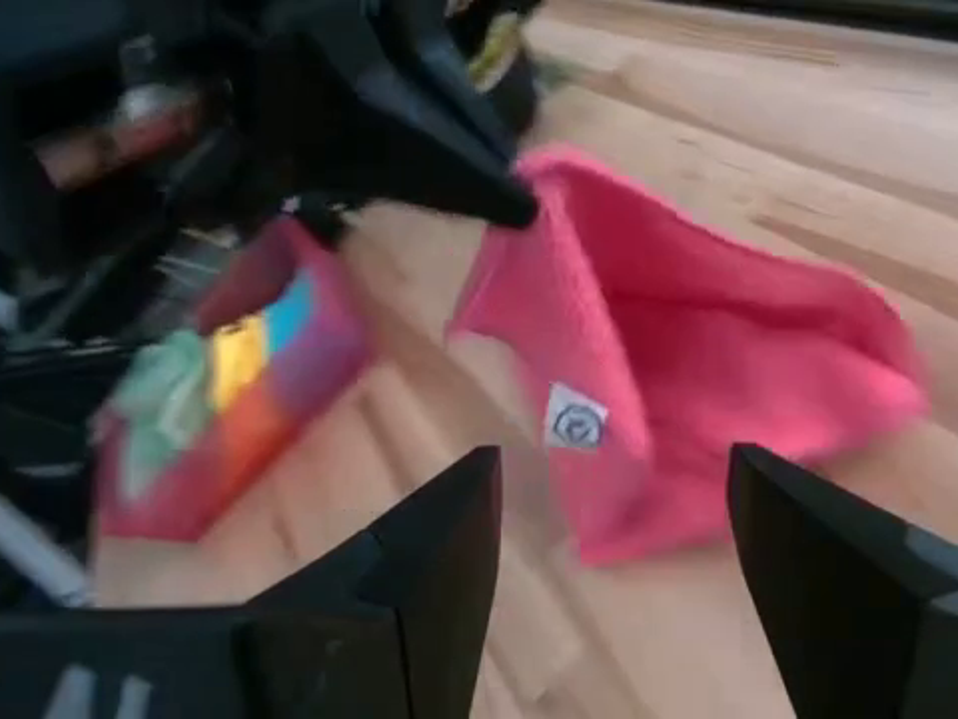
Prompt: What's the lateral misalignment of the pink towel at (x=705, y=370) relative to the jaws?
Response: The left/right displacement of the pink towel relative to the tool tip is 2.2 inches right.

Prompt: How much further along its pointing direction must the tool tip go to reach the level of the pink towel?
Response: Projected onto the approach axis, the distance from the fingertips to the pink towel comes to 7.3 inches.

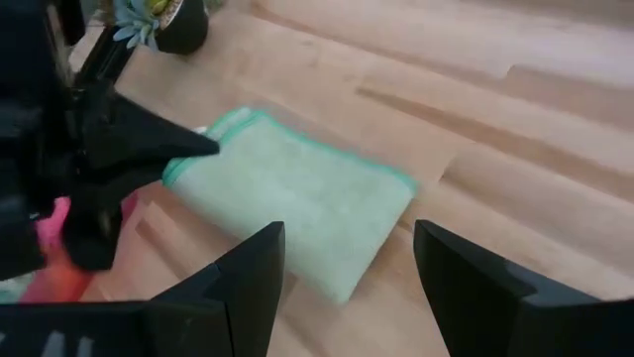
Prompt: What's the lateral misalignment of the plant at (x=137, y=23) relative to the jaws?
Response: The left/right displacement of the plant at (x=137, y=23) relative to the tool tip is 9.0 inches left.

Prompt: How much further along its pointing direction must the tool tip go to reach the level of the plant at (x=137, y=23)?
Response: Projected onto the approach axis, the distance from the fingertips to the plant at (x=137, y=23) comes to 12.3 inches.

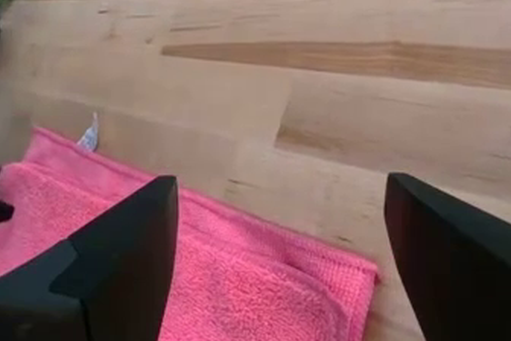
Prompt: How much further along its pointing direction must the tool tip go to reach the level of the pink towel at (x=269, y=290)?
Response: Projected onto the approach axis, the distance from the fingertips to the pink towel at (x=269, y=290) comes to 3.6 inches.

